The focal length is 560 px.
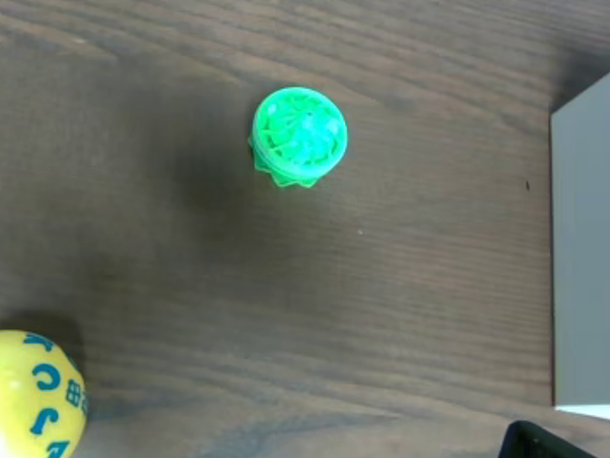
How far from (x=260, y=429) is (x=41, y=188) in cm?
16.6

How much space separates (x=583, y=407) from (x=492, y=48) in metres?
0.230

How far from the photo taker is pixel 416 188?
0.339 m

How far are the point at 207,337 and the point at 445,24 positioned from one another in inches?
10.25

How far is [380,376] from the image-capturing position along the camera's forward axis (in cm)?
29.5

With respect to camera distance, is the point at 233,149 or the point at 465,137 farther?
the point at 465,137

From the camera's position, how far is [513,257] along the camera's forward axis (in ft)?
1.128

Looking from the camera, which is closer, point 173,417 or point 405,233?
point 173,417

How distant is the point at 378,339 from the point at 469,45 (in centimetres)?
20.9

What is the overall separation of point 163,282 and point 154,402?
0.195 ft

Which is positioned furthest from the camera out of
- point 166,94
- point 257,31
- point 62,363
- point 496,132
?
point 496,132

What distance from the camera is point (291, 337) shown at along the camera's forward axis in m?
0.287

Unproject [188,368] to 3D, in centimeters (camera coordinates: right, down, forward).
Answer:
(-5.8, 6.9, 26.7)

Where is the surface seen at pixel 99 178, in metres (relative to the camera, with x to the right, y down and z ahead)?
(-0.109, -0.027, 0.284)

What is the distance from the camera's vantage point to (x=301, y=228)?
30.9 centimetres

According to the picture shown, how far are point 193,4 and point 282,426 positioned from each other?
0.249 meters

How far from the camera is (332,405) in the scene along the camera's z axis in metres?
0.282

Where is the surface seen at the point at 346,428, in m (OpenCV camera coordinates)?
(0.020, 0.101, 0.281)

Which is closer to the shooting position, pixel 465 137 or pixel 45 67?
pixel 45 67

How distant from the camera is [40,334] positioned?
250 millimetres

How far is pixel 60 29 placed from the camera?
305mm

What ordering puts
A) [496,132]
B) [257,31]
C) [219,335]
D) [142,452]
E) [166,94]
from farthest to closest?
[496,132]
[257,31]
[166,94]
[219,335]
[142,452]

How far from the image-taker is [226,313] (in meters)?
0.281
